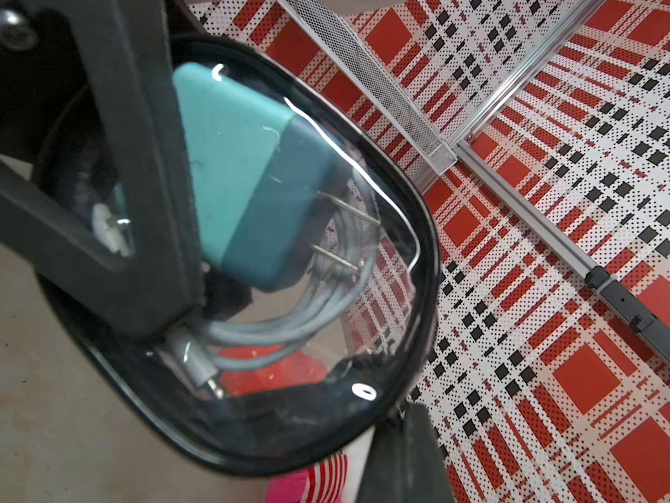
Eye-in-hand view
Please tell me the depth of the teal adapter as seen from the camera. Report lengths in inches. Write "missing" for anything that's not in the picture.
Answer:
3.7 inches
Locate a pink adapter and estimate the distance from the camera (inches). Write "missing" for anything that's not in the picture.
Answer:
missing
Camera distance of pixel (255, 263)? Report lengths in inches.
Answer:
3.8 inches
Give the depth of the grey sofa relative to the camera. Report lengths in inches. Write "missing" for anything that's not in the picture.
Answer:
missing
